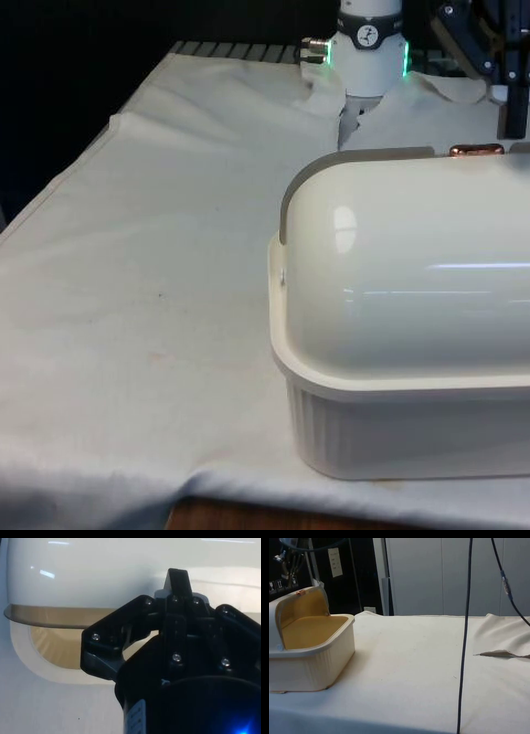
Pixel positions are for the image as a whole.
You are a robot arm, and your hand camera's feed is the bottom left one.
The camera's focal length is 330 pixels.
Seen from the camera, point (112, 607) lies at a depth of 11.1 inches.
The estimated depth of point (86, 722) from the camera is 23.7 inches.
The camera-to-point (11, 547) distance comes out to 11.4 inches.
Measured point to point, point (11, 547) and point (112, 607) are 4.1 inches apart.
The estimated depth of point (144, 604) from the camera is 7.2 inches.
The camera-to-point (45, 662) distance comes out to 16.5 inches.
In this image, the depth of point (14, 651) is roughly 22.0 inches.
